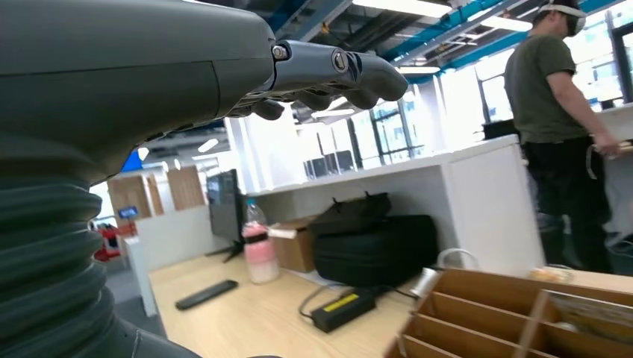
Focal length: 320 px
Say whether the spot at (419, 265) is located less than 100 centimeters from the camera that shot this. yes
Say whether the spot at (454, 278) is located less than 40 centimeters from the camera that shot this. yes
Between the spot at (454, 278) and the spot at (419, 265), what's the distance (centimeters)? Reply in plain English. Measured point to point, the spot at (454, 278) and the spot at (419, 265) are 35.8 centimeters apart.
